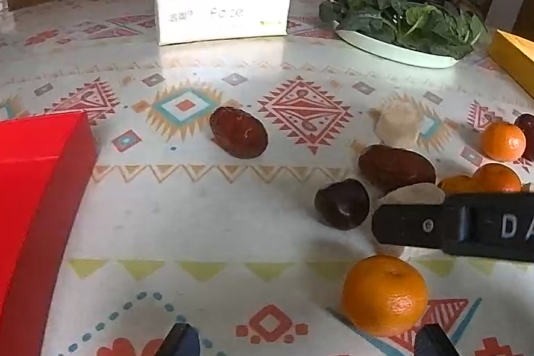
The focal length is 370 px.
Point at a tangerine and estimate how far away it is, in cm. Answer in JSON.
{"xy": [384, 293], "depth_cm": 14.3}
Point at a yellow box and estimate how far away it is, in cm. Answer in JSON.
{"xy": [521, 56], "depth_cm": 40.1}
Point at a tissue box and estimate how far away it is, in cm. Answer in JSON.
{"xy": [240, 11], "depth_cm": 32.9}
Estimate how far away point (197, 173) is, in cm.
21.5
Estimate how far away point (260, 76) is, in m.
0.30
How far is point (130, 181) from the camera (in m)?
0.20
